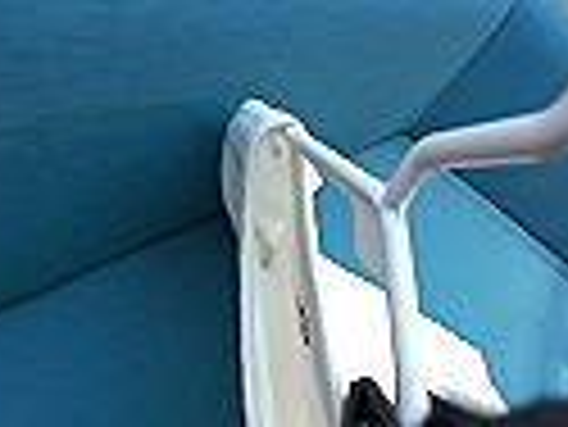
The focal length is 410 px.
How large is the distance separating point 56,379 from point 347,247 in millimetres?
382

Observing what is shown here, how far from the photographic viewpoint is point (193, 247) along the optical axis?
1.498ft

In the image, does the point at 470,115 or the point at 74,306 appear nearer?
the point at 74,306

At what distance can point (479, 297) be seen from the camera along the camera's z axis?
0.676 meters

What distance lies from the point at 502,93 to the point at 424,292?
0.412 meters

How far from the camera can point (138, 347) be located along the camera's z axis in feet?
1.242

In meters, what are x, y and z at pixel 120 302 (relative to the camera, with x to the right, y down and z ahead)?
(-0.154, 0.084, 0.391)

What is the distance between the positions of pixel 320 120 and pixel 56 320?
0.335 meters

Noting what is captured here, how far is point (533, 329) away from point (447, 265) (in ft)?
0.731

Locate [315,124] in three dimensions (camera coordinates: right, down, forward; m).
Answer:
(0.038, -0.103, 0.475)

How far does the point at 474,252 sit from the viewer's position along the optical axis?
733 mm

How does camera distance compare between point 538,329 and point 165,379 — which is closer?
point 165,379

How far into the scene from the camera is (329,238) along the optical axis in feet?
1.926

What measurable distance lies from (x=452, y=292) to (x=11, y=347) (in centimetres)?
58.4

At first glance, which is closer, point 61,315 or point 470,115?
point 61,315

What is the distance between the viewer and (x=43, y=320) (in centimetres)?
35.4

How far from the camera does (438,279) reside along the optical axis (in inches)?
25.43

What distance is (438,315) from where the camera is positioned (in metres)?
0.607

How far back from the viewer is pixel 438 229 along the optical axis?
0.710 metres

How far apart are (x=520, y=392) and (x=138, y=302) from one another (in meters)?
0.591

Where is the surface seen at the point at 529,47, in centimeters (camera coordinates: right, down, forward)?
(42.2, -28.5, 68.5)
